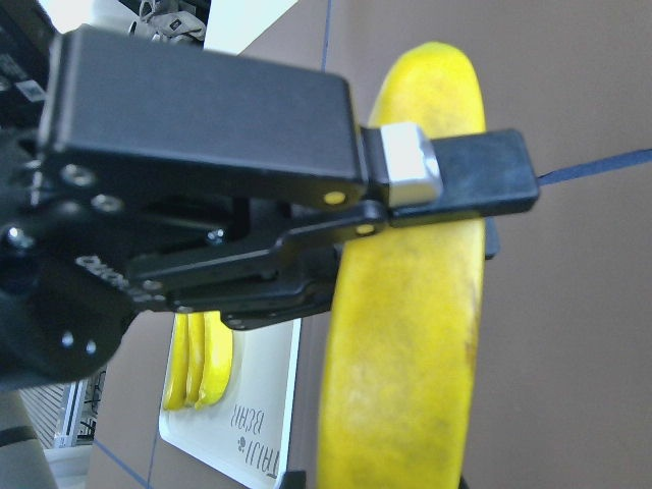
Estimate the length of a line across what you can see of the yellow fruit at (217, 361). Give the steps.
Physical size ≈ 3.8 cm
Opposite edges: (204, 360), (232, 363)
Size in pixels = √((232 − 204)² + (363 − 360)²) = 28 px
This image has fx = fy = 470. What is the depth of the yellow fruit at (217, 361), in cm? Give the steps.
Distance = focal length × physical size ÷ size in pixels = 470 × 3.8 ÷ 28 = 63.8 cm
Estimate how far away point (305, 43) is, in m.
0.703
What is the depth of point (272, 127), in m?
0.098
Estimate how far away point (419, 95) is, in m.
0.133
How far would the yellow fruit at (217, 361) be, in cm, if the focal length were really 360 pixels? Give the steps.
Distance = focal length × physical size ÷ size in pixels = 360 × 3.8 ÷ 28 = 48.9 cm
